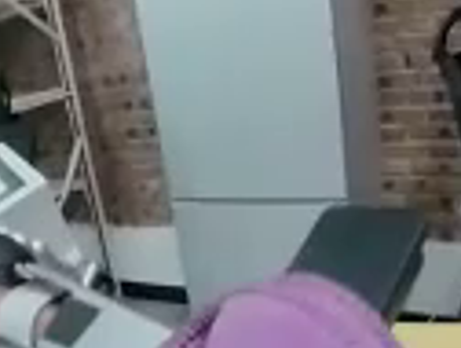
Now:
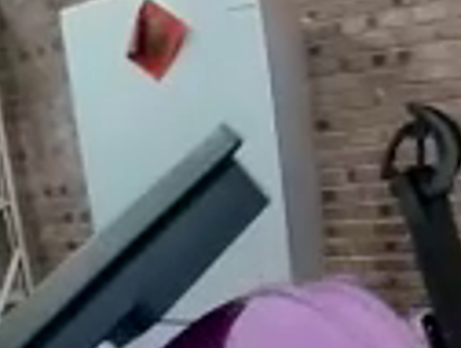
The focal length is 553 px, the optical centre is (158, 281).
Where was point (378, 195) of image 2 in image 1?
[432, 80]
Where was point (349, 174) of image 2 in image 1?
[405, 58]
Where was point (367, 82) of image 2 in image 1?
out of view
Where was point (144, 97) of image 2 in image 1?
out of view
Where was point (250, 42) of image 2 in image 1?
out of view
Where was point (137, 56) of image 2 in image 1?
out of view
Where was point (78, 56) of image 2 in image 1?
out of view
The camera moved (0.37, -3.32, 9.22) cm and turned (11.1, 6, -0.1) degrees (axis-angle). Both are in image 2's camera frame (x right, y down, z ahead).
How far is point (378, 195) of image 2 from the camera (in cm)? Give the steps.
In image 1: (432, 80)
Lens distortion: too large to triangulate
Depth by eye ≈ 158.0 cm
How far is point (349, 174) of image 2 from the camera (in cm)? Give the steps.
In image 1: (405, 58)
Lens distortion: too large to triangulate
Depth by eye ≈ 160.1 cm
